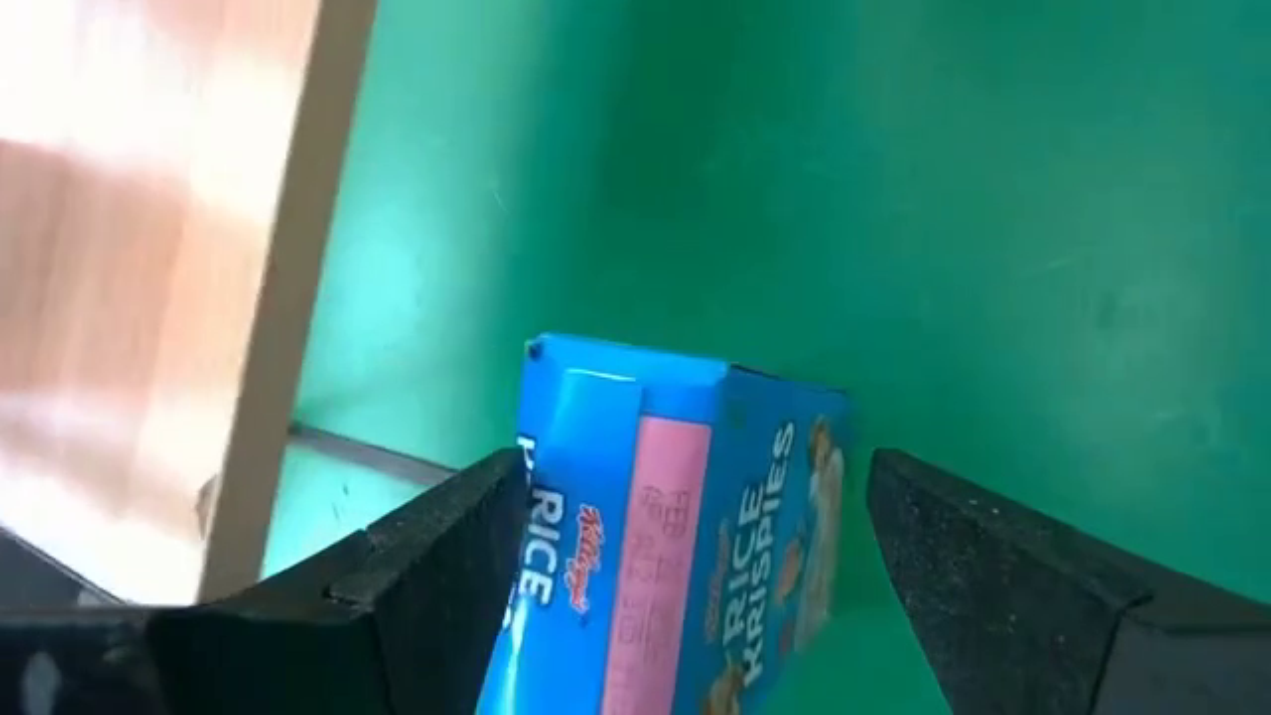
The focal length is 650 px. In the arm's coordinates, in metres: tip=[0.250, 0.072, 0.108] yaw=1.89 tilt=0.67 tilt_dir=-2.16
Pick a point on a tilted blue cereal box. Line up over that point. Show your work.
Tilted blue cereal box: pixel (684, 527)
Where the gripper would land: (700, 476)
Gap right in the image ≈ 0.000 m
Gap up in the image ≈ -0.007 m
Image right, in the arm's axes = (cos(yaw), sin(yaw)) = (cos(1.89), sin(1.89)) = (-0.314, 0.949)
Image up, in the arm's axes = (-sin(yaw), cos(yaw)) = (-0.949, -0.314)
Move = gap right × image right + gap up × image up = 0.000 × (-0.314, 0.949) + (-0.007) × (-0.949, -0.314) = (0.007, 0.002) m
New position = tip + move = (0.250, 0.072) + (0.007, 0.002) = (0.257, 0.074) m
Length of the move = √(0.007² + 0.002²) = 0.007 m
Already lined up (within 0.02 m)? 0.007 < 0.02, so yes
